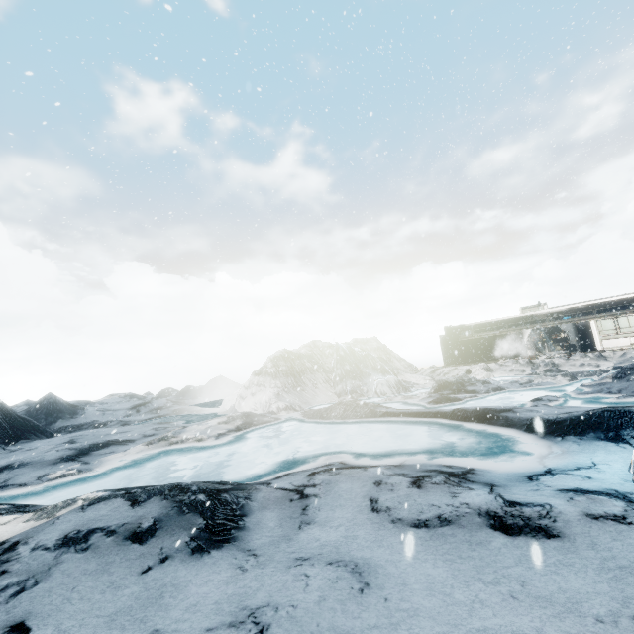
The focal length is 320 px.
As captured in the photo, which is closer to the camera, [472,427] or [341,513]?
[341,513]

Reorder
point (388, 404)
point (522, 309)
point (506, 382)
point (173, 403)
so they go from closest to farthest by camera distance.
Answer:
point (388, 404), point (506, 382), point (522, 309), point (173, 403)

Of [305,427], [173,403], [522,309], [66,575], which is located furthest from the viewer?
[173,403]

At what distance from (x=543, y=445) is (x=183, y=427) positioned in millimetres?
18466

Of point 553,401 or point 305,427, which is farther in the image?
point 305,427

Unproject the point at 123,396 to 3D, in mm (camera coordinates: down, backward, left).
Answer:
(19936, -79250, 48417)

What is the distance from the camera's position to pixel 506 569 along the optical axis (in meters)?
4.21

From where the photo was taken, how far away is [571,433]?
30.8 ft

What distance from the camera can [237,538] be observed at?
5.95 m

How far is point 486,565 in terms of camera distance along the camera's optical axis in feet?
14.3

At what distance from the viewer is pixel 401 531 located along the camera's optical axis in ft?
17.8

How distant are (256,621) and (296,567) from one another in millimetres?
1115

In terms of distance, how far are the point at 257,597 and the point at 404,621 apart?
1902 mm

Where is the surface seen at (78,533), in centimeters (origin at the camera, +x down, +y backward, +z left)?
(410, -600, 451)

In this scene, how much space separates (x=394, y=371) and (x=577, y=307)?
18881mm

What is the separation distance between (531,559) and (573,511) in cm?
135

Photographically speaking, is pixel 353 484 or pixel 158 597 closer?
pixel 158 597

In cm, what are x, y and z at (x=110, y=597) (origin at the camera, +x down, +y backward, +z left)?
(398, -450, 293)

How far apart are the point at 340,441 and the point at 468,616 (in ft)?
35.5

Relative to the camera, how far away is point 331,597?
4074 millimetres

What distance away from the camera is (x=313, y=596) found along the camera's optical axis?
4105mm

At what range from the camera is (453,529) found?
5.20 meters

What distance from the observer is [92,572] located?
5.05 meters
